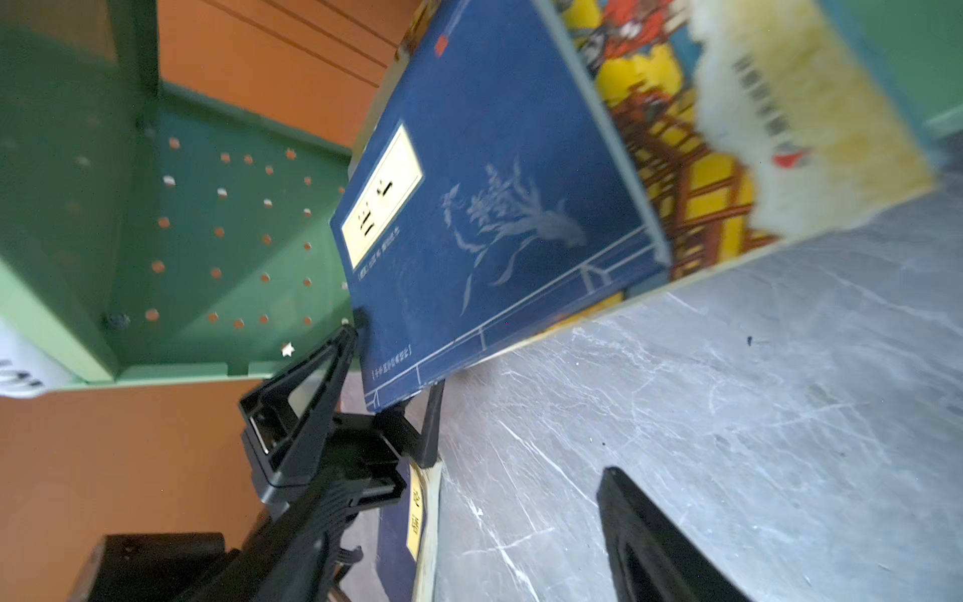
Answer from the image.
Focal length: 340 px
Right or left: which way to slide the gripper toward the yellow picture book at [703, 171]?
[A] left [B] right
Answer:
B
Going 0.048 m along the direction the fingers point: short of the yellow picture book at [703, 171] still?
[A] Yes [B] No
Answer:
B
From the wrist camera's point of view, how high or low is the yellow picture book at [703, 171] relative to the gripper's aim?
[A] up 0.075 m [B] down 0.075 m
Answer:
A
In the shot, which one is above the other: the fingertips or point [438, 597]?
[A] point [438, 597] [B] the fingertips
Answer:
B
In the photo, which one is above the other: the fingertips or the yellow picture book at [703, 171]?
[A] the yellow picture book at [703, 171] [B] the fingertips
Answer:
A
